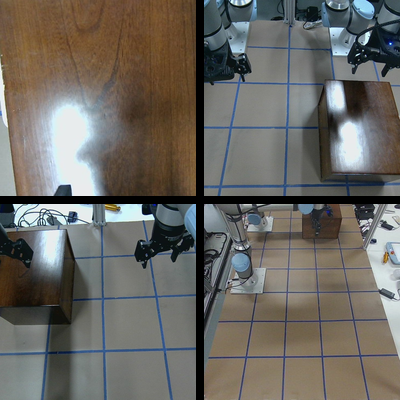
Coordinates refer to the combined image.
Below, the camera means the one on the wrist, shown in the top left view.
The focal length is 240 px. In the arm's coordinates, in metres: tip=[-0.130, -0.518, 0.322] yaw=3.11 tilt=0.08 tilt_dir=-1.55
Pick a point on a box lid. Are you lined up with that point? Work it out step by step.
Box lid: at (112, 91)
Spot straight below the gripper: (136, 148)
Error right in the image ≈ -0.027 m
Error up in the image ≈ 0.067 m
Image right, in the arm's axes = (cos(yaw), sin(yaw)) = (cos(3.11), sin(3.11)) = (-1.000, 0.032)
Image up, in the arm's axes = (-sin(yaw), cos(yaw)) = (-0.032, -1.000)
Move = error right * image right + error up * image up = -0.027 * (-1.000, 0.032) + 0.067 * (-0.032, -1.000) = (0.025, -0.068) m
Target = tip + move = (-0.130, -0.518) + (0.025, -0.068) = (-0.105, -0.586) m
Length of the move = sqrt(0.025^2 + (-0.068)^2) = 0.072 m
Lined up (within 0.02 m)? 0.072 >= 0.02, so no
